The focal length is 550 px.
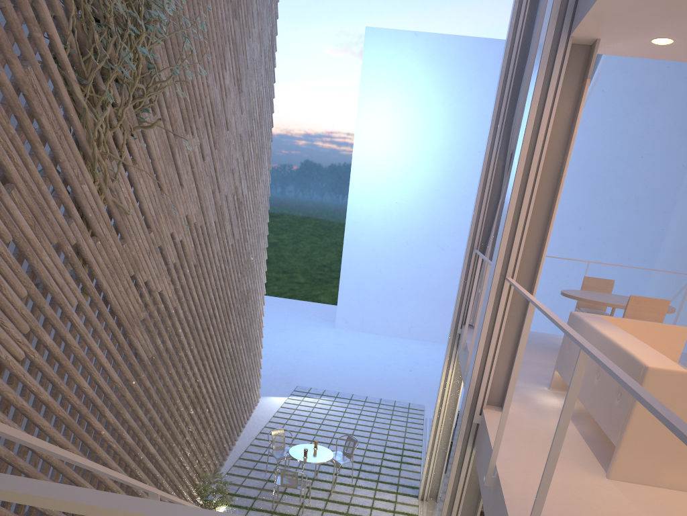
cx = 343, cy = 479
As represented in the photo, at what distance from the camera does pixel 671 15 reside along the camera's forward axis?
139cm

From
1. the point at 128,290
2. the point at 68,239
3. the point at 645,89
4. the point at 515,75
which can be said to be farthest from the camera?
the point at 645,89

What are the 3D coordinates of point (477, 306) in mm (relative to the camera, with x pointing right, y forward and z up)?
(879, 3623, 1138)

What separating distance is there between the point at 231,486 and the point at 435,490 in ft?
5.34

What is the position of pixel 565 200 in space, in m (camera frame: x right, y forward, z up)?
(3.51, 8.74, 4.42)

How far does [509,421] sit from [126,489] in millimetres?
1836

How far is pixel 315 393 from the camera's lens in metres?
6.58

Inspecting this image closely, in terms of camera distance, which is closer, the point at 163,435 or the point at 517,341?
the point at 517,341

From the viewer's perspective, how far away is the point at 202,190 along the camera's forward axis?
3147mm

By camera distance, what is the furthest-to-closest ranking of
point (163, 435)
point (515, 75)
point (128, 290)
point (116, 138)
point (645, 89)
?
1. point (645, 89)
2. point (515, 75)
3. point (163, 435)
4. point (128, 290)
5. point (116, 138)

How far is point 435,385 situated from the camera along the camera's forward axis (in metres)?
7.48

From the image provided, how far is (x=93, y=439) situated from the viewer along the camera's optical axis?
7.54 feet

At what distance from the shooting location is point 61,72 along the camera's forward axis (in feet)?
5.45

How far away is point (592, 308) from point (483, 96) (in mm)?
6641

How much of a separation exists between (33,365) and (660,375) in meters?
1.89

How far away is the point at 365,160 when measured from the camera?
8.92 m

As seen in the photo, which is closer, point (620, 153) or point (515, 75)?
point (515, 75)

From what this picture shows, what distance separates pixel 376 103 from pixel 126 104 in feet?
26.2

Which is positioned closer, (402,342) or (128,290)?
(128,290)

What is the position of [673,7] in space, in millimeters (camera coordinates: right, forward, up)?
(805, 1344, 1151)

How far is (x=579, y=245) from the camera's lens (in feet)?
29.5

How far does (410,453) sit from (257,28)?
11.5 feet

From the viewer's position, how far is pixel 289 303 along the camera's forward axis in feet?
39.5
